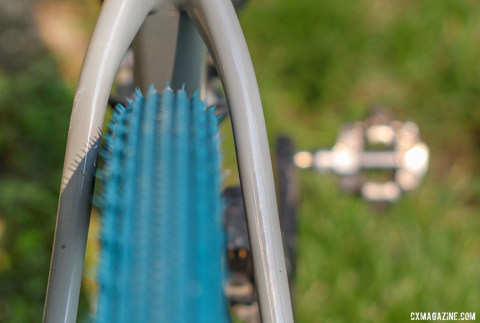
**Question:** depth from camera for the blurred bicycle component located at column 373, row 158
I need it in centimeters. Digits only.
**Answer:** 45.8

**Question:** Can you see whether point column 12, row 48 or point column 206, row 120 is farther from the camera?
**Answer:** point column 12, row 48

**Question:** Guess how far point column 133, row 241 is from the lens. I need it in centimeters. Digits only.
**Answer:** 23.5

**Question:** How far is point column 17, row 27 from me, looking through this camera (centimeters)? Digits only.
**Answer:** 50.1

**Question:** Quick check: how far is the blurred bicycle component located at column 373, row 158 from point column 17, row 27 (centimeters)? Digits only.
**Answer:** 27.6

